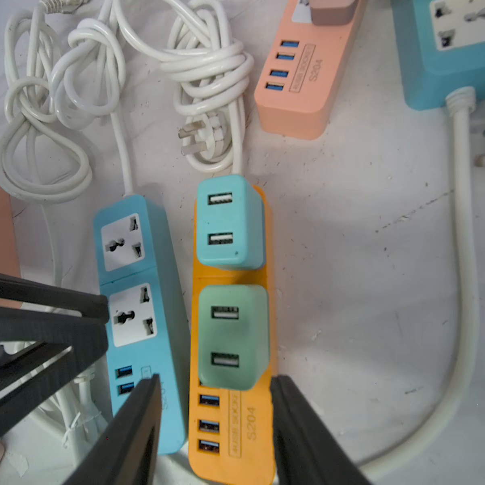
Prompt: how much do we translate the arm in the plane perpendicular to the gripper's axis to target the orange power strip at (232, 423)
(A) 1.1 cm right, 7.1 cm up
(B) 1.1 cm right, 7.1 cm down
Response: (B) 1.1 cm right, 7.1 cm down

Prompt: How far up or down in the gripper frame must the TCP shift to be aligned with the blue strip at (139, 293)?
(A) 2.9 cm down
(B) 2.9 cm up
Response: (A) 2.9 cm down

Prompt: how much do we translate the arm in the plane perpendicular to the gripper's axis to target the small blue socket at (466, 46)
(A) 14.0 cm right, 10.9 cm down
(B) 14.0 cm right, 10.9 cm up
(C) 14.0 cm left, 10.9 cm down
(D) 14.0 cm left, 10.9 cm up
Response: (B) 14.0 cm right, 10.9 cm up

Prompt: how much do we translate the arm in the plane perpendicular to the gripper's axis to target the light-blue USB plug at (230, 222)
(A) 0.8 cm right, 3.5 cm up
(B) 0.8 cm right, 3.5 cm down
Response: (A) 0.8 cm right, 3.5 cm up

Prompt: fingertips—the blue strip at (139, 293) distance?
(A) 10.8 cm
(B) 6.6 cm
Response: (A) 10.8 cm

